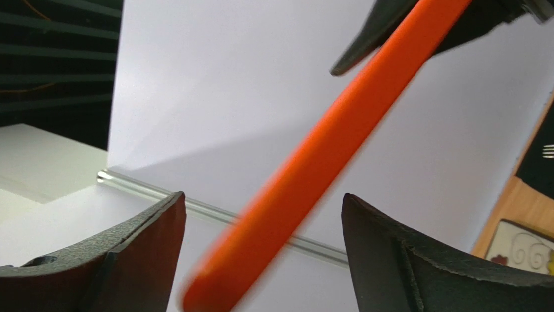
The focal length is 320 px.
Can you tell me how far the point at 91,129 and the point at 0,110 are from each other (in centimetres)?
77.3

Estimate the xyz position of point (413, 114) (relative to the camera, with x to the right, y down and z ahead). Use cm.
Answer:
(28.9, -8.8, 69.6)

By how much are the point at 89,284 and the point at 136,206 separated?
0.82 m

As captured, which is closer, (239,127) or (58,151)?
(239,127)

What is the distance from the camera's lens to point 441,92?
0.68 m

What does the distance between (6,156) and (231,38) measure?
1.45m

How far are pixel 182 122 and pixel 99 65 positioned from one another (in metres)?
2.33

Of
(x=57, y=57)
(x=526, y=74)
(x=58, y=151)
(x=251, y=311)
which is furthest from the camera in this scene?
(x=57, y=57)

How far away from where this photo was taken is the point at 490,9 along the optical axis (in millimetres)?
158

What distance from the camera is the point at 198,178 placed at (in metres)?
0.85

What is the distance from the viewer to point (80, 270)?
64 millimetres

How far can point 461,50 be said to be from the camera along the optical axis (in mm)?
656

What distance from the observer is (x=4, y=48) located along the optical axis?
1918 mm

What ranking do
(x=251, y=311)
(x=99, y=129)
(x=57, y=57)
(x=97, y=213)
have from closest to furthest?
(x=251, y=311) < (x=97, y=213) < (x=57, y=57) < (x=99, y=129)

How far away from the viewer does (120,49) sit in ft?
2.71

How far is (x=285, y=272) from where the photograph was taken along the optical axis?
718 mm

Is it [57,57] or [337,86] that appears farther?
[57,57]

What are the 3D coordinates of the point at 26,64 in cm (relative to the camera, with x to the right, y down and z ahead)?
(-167.5, -60.9, 208.8)

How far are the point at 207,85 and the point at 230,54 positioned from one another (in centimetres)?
9.4

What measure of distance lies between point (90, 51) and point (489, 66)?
2.76 meters

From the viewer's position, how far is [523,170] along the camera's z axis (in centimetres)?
59.1

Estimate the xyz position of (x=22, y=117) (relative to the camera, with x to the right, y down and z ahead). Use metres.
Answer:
(-1.755, -0.265, 2.151)
